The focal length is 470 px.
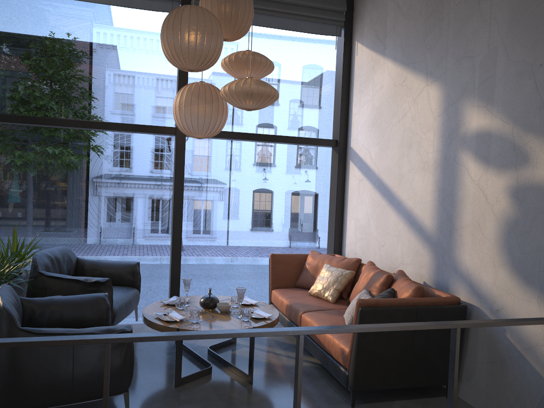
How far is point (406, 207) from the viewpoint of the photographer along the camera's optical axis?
4135mm

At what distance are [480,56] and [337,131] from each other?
2.23 metres

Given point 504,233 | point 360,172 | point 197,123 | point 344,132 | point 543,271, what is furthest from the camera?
point 344,132

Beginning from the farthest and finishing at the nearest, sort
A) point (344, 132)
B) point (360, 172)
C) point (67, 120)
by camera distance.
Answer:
point (344, 132), point (360, 172), point (67, 120)

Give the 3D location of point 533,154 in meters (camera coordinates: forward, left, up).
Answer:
(2.83, -1.57, 0.29)

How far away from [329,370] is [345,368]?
0.76 ft

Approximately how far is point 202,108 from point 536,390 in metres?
3.00

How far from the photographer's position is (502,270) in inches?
119

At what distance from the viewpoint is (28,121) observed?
4.52 m

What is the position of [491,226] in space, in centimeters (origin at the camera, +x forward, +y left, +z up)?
(314, -146, -15)

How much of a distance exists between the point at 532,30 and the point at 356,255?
2789 mm

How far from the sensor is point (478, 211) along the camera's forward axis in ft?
10.7

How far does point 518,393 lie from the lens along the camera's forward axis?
287cm

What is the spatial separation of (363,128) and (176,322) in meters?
2.82

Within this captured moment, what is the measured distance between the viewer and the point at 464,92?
3446mm

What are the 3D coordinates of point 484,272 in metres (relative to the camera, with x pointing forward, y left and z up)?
(3.18, -1.44, -0.46)

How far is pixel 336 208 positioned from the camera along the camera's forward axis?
5376 mm

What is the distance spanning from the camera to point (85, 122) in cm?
466

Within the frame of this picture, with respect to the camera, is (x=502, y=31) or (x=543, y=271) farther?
(x=502, y=31)

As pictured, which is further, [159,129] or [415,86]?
[159,129]

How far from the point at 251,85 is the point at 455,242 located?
1.92 meters

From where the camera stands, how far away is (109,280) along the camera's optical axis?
381 cm

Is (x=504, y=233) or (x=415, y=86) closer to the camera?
(x=504, y=233)
